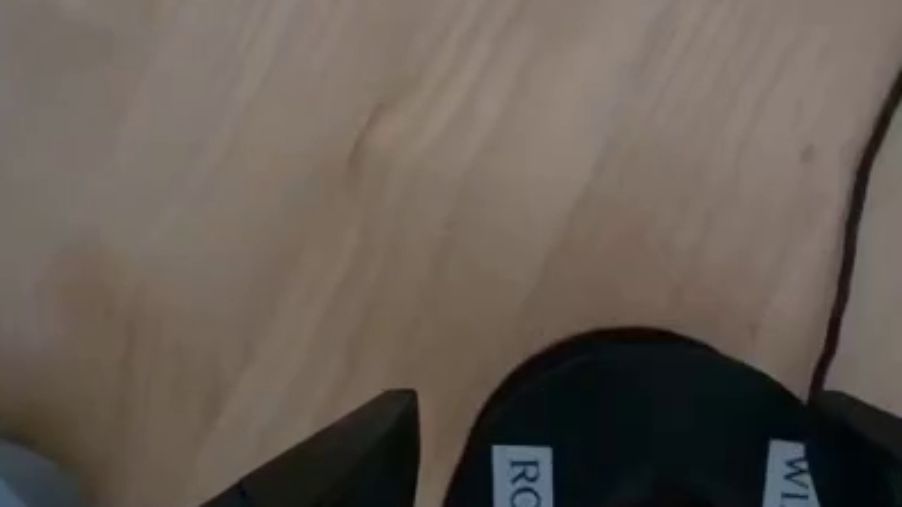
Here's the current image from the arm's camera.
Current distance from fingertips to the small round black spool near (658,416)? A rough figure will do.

about 1 cm

